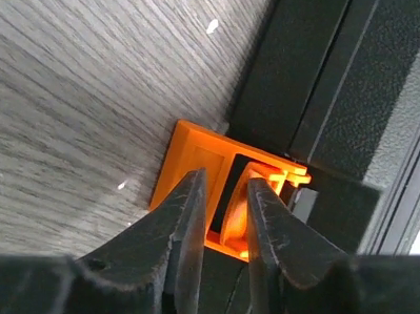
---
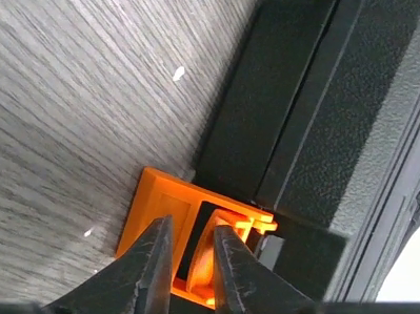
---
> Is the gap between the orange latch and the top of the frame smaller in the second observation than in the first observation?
no
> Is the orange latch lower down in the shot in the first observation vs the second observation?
no
